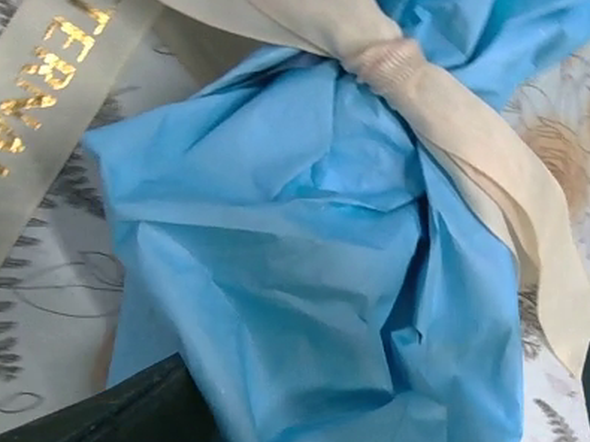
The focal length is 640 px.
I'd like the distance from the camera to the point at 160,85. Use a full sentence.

The range from the camera to the point at 160,85 is 18.1 cm.

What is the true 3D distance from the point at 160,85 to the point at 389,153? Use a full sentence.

Taking depth into account, the point at 160,85 and the point at 389,153 are 6.9 cm apart.

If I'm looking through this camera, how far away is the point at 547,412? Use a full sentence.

From where the picture was taken, the point at 547,412 is about 22.3 cm away.

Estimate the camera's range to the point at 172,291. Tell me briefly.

The camera depth at the point at 172,291 is 12.4 cm.

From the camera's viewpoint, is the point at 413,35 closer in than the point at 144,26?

yes

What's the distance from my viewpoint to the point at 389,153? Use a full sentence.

The point at 389,153 has a depth from the camera of 14.4 cm.

